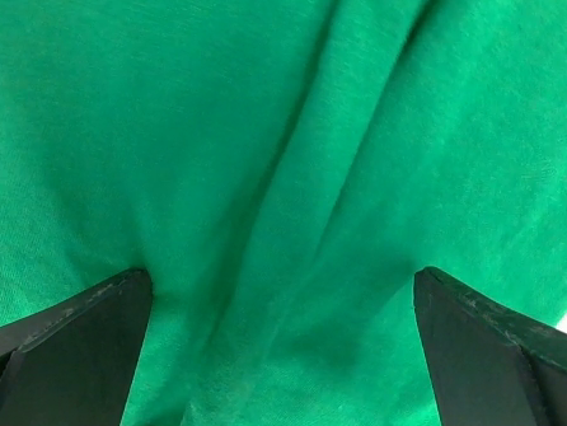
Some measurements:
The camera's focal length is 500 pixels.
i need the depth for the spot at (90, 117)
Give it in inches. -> 4.8 in, roughly.
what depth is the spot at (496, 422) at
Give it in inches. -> Around 3.4 in.
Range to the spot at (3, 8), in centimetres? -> Depth: 10.8 cm.
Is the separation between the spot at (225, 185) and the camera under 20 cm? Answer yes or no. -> yes
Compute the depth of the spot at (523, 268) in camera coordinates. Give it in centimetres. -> 15.0 cm or so.
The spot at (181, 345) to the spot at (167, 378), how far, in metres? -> Straight line: 0.014 m.
